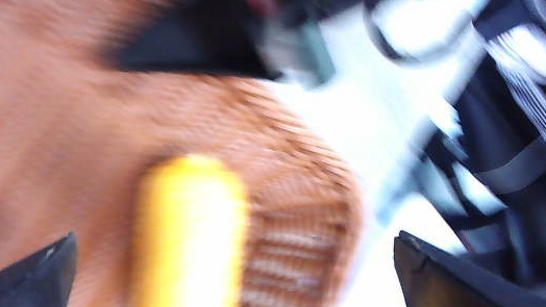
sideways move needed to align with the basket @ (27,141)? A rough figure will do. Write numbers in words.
left: eleven centimetres

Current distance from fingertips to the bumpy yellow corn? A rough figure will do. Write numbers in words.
thirteen centimetres

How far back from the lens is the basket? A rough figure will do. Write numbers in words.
twenty-five centimetres

